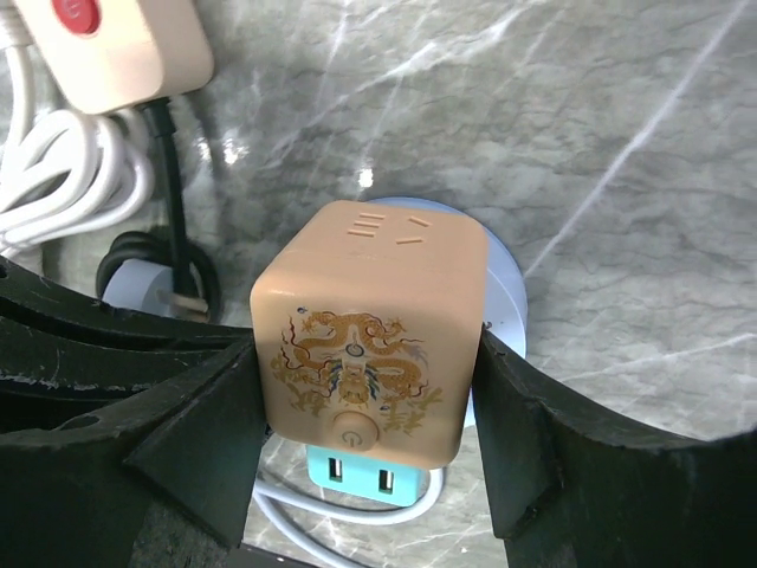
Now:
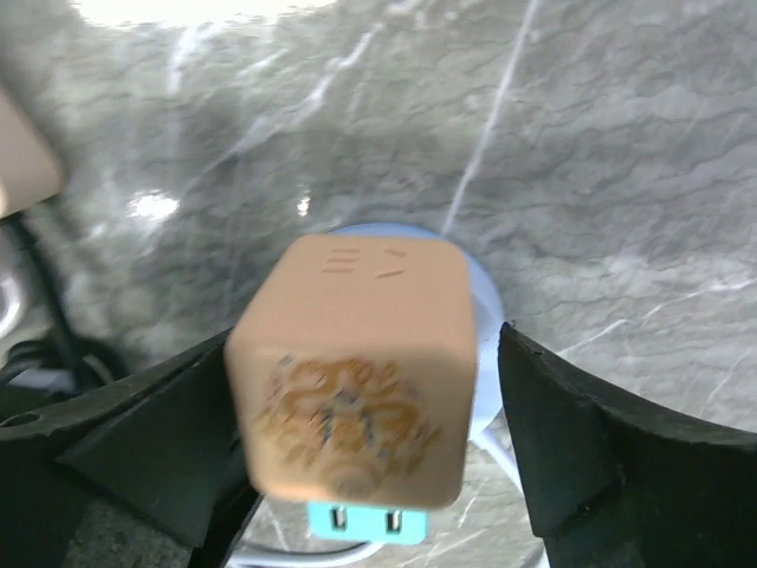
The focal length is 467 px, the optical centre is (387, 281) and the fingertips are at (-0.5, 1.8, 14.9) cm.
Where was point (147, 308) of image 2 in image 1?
[256, 222]
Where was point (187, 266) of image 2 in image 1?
[309, 187]
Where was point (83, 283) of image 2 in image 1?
[202, 184]
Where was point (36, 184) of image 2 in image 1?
[191, 72]
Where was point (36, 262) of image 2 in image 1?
[166, 153]
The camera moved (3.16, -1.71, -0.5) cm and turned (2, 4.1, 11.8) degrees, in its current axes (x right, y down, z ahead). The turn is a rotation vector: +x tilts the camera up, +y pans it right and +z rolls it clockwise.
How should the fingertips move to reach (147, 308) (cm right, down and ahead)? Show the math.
Match in image 1: (256, 222)
Lens distortion: small
Without the rotation = (256, 222) rotated by (-2, -4.1, -11.8) degrees = (212, 269)
Parallax in x = 212 - 147 = 65 px
Pixels from centre = 212 - 387 = -175 px
Depth = (focal length × move right - pixels from centre × move ahead) / parallax = (467 × 3.16 - (-175) × (-0.5)) / 65 = (1475.72 - 87.5) / 65 = 1388.22 / 65 = 21.4 cm
Right of the camera = (x - centre x) × depth / focal length = (147 - 387) × 21.4 / 467 = -11.0 cm
Down from the camera = (y - centre y) × depth / focal length = (308 - 281) × 21.4 / 467 = 1.2 cm
Offset = (right, down, depth) - fingertips = (-11.0, 1.2, 21.4) - (-0.5, 1.8, 14.9) = (-10.5, -0.6, 6.5) cm
Between the fingers? no
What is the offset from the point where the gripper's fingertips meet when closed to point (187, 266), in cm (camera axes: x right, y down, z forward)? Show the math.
Match in image 1: (309, 187)
Lens distortion: small
Without the rotation = (309, 187) rotated by (-2, -4.1, -11.8) degrees = (259, 224)
Parallax in x = 259 - 187 = 72 px
Pixels from centre = 259 - 387 = -128 px
Depth = (focal length × move right - pixels from centre × move ahead) / parallax = (467 × 3.16 - (-128) × (-0.5)) / 72 = (1475.72 - 64) / 72 = 1411.72 / 72 = 19.6 cm
Right of the camera = (x - centre x) × depth / focal length = (187 - 387) × 19.6 / 467 = -8.4 cm
Down from the camera = (y - centre y) × depth / focal length = (266 - 281) × 19.6 / 467 = -0.6 cm
Offset = (right, down, depth) - fingertips = (-8.4, -0.6, 19.6) - (-0.5, 1.8, 14.9) = (-7.9, -2.4, 4.7) cm
Between the fingers? no
